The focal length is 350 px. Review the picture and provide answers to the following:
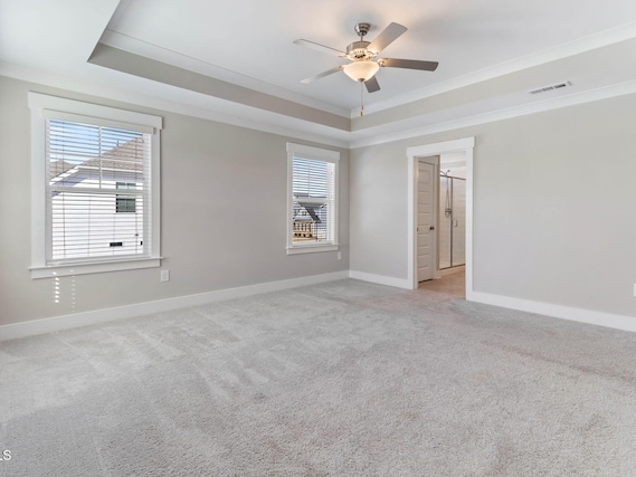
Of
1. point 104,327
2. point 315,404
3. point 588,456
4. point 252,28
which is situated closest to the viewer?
point 588,456

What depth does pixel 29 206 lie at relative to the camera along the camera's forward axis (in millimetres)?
3360

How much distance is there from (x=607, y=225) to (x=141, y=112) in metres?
5.13

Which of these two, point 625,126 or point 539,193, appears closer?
point 625,126

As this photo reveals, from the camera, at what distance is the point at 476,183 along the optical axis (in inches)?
179

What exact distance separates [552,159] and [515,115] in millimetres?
694

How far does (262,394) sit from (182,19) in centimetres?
294

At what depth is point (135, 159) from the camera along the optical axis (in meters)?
3.96

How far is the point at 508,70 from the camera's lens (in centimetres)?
357

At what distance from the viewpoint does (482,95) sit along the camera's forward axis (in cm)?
380

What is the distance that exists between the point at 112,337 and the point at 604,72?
5.06 metres

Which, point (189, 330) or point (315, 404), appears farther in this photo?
point (189, 330)

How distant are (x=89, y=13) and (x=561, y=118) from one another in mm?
4459

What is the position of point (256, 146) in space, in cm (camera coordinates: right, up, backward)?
(-86, 129, -496)

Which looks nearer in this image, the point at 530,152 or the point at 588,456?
the point at 588,456

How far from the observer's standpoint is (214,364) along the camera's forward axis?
267 cm

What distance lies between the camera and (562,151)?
377cm

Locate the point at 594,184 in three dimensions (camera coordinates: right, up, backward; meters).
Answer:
(2.91, 0.57, -3.57)

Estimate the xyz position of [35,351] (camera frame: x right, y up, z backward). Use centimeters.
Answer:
(-233, -93, -299)

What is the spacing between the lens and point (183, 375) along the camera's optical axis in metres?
2.49

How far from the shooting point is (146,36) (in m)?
3.15

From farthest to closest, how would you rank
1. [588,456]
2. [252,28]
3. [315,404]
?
[252,28]
[315,404]
[588,456]

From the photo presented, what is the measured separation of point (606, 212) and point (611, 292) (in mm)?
819
